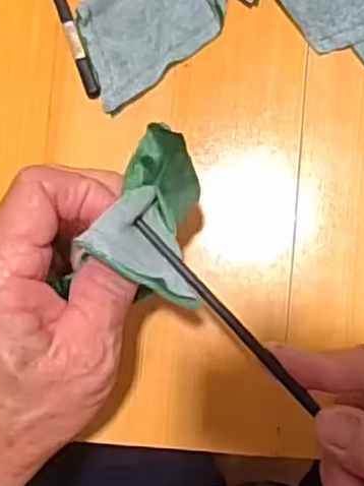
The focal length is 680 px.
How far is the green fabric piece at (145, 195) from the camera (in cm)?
27.6
